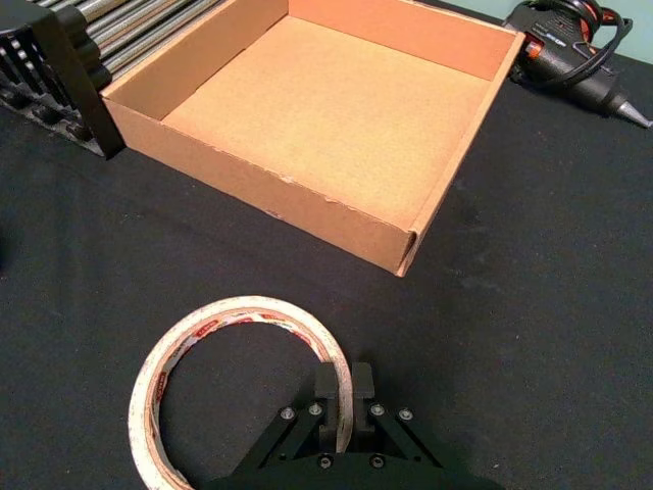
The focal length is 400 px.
Query: Any white tape in view?
Result: Yes.
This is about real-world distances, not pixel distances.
Query: Work out how far the spot at [169, 34] is from the spot at [557, 57].
Result: Measured in 3D, the distance from the spot at [169, 34] to the spot at [557, 57] is 10.4 inches.
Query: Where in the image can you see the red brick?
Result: I can't see the red brick here.
Query: How far is the spot at [437, 72] from me, looking through this camera?
Result: The spot at [437, 72] lies at roughly 12.2 inches from the camera.
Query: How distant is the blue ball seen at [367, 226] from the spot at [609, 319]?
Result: There isn't a blue ball in this view.
